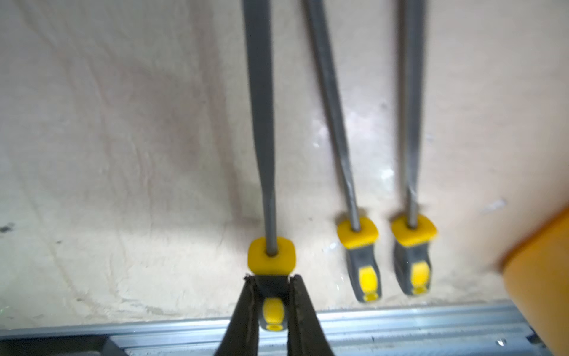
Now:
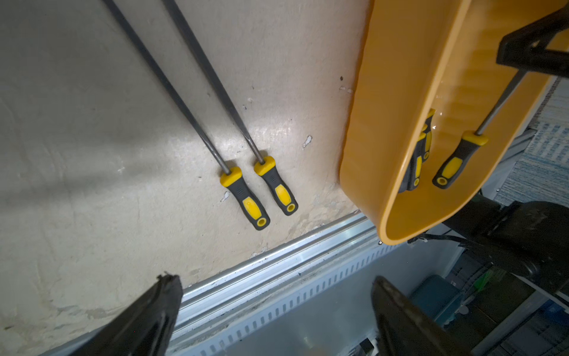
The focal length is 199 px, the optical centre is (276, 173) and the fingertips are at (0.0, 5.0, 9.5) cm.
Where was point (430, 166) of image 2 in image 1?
out of view
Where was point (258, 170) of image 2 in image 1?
[400, 235]
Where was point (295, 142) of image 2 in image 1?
[472, 203]
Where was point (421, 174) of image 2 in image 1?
out of view
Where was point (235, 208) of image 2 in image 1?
[336, 262]
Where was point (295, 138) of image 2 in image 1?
[478, 198]
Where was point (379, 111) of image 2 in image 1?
out of view
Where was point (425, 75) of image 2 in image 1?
out of view
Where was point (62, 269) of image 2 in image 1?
[132, 270]
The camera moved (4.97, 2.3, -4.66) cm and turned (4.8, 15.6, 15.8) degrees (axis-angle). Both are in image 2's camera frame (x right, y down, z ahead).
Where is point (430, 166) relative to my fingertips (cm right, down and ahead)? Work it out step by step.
In image 1: out of view, so can't triangulate
Depth by eye ~ 23.2 cm
Right of the camera = (x - centre x) * depth / focal length = (430 - 276) * 23.2 / 199 = 18.0 cm
Down from the camera = (y - centre y) * depth / focal length = (166 - 173) * 23.2 / 199 = -0.8 cm
From the fingertips = (right, down, depth) - fingertips = (18.0, -0.8, 23.2) - (0.0, 5.0, 9.5) = (18.0, -5.8, 13.7) cm
Between the fingers? no
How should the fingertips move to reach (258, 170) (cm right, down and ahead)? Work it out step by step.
In image 1: (400, 235)
Lens distortion: small
Without the rotation = (400, 235) rotated by (-4.8, -15.6, -15.8) degrees = (349, 219)
Parallax in x = 349 - 258 = 91 px
Pixels from centre = 349 - 276 = 73 px
Depth = (focal length * move right - pixels from centre * move ahead) / parallax = (199 * 4.97 - 73 * (-4.66)) / 91 = (989.03 - (-340.18)) / 91 = 1329.21 / 91 = 14.6 cm
Right of the camera = (x - centre x) * depth / focal length = (258 - 276) * 14.6 / 199 = -1.3 cm
Down from the camera = (y - centre y) * depth / focal length = (170 - 173) * 14.6 / 199 = -0.2 cm
From the fingertips = (right, down, depth) - fingertips = (-1.3, -0.2, 14.6) - (0.0, 5.0, 9.5) = (-1.3, -5.2, 5.1) cm
Between the fingers? no
